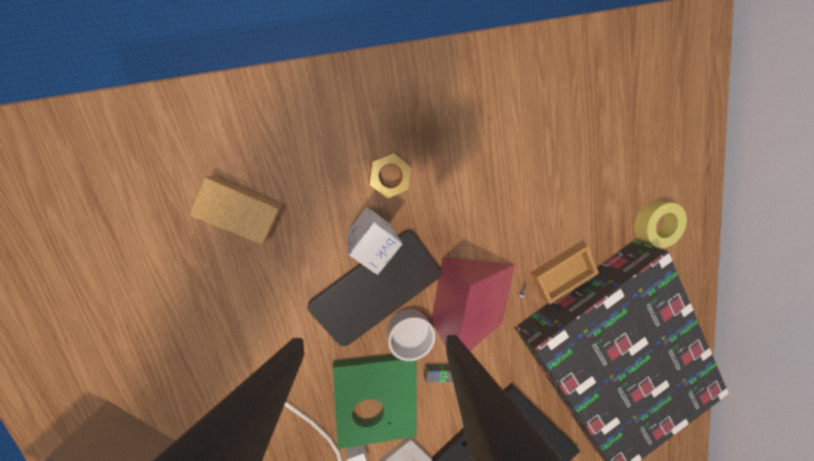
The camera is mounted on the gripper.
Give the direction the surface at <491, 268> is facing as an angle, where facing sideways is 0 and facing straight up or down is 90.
0°.
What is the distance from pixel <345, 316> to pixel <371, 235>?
13.5 cm.
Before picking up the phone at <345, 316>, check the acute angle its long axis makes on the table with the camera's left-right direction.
35°.
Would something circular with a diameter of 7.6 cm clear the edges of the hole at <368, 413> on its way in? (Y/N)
N.
